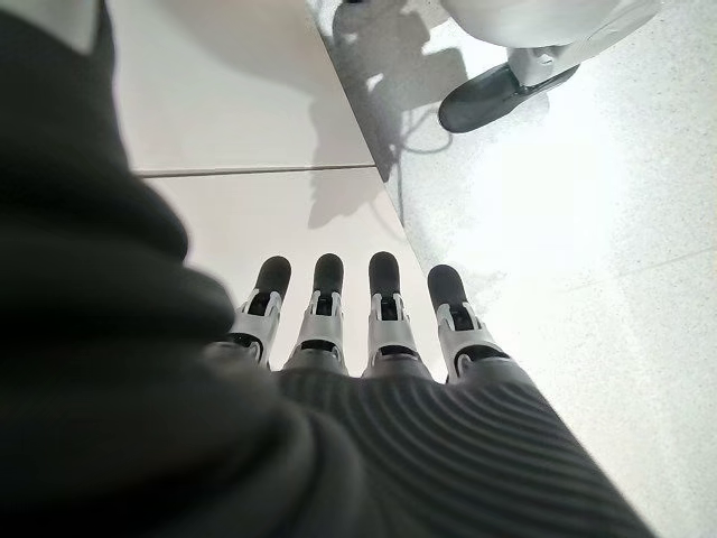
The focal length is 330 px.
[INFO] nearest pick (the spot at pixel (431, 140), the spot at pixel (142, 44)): spot at pixel (142, 44)
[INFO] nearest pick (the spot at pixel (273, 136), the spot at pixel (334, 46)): spot at pixel (273, 136)
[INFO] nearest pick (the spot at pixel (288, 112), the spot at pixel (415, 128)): spot at pixel (288, 112)
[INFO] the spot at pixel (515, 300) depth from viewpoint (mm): 565
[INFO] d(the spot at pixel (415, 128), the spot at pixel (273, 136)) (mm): 364
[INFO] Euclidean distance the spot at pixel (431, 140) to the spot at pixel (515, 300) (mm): 301
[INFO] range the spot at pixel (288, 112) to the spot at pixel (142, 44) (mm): 142
